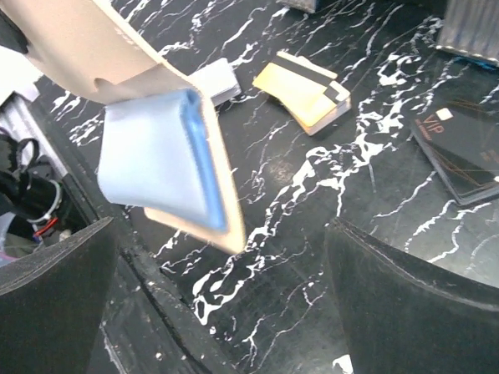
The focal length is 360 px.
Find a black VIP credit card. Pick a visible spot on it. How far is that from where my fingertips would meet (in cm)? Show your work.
Where the fingertips would meet: at (220, 223), depth ~ 14.9 cm
Black VIP credit card: at (479, 165), depth ~ 29.4 cm
Forward = object depth - fingertip depth = 29.4 - 14.9 = 14.5 cm
Right of the fingertips ~ 21.0 cm
Down from the fingertips ~ -2.9 cm
Distance = sqrt(forward**2 + right**2 + down**2) = sqrt(14.5**2 + 21.0**2 + (-2.9)**2) = 25.7 cm
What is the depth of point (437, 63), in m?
0.365
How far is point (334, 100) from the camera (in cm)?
37.7
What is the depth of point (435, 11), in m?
0.383
